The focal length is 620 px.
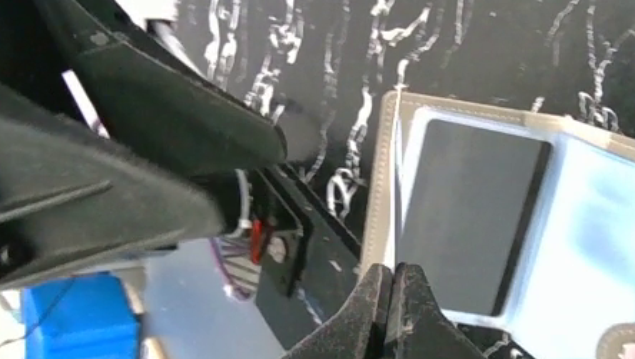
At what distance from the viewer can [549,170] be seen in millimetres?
247

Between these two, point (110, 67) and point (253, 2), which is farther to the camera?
point (253, 2)

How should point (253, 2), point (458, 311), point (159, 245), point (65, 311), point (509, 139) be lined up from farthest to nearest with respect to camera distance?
point (65, 311), point (253, 2), point (458, 311), point (509, 139), point (159, 245)

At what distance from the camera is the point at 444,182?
24.9 cm

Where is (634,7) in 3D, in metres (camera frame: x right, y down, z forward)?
(0.121, -0.066, 0.222)

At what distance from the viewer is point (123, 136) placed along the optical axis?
0.262m

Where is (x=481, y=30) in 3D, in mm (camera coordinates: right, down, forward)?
(80, -72, 295)

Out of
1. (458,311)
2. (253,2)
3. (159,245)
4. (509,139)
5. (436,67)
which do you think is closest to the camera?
(159,245)

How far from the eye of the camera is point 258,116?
0.243m

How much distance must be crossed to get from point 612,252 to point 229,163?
15.2cm

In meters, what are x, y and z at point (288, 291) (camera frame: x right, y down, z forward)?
(-0.021, 0.085, 0.482)

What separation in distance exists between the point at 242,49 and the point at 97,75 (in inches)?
11.89

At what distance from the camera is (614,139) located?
22.8 centimetres

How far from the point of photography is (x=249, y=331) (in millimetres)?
557

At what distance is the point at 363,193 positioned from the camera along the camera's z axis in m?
0.391

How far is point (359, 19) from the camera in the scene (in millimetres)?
389

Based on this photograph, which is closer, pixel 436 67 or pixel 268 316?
pixel 436 67

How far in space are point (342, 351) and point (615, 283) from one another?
0.169 metres

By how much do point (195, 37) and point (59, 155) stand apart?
0.467 m

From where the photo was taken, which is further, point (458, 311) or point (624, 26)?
point (458, 311)

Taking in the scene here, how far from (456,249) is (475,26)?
0.375 ft

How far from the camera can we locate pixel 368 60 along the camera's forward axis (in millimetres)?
382
